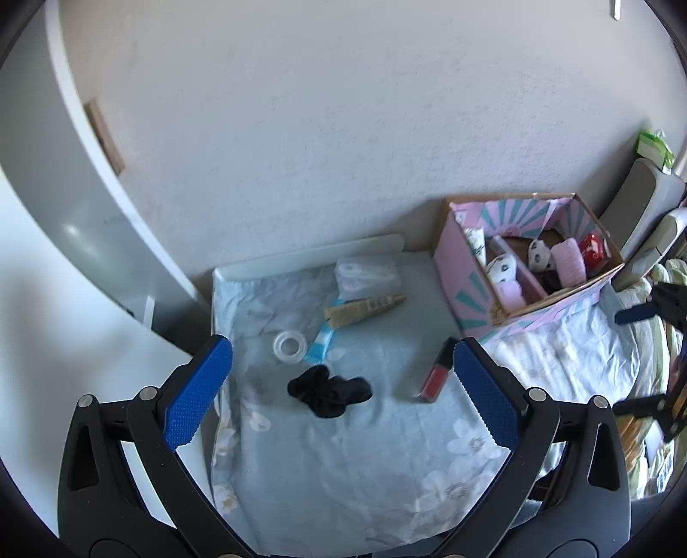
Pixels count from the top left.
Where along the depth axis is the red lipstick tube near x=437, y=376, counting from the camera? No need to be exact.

0.30 m.

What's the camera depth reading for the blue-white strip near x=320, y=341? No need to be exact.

0.33 m.

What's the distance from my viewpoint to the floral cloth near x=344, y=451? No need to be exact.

0.27 m.

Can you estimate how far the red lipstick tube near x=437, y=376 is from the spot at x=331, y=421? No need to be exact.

0.14 m.

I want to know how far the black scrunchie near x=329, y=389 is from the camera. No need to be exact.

0.26 m.

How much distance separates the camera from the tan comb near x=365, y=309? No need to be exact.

0.35 m.

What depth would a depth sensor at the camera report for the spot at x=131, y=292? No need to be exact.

0.28 m.

